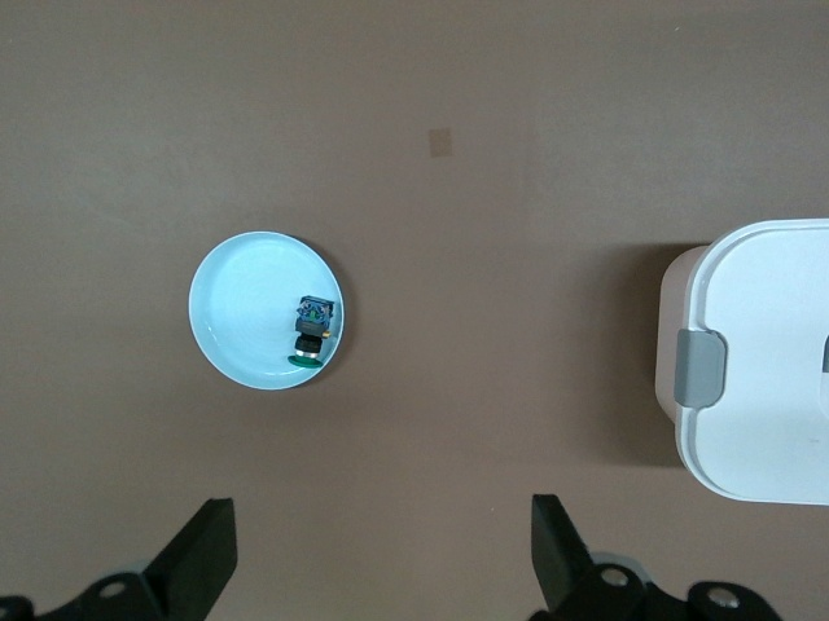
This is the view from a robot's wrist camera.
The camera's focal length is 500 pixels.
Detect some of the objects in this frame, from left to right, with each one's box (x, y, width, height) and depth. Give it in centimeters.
- light blue plate: [189, 232, 156, 157]; 59.5 cm
- small toy figure: [289, 296, 45, 71]; 56.3 cm
- white plastic container: [655, 219, 174, 286]; 41.0 cm

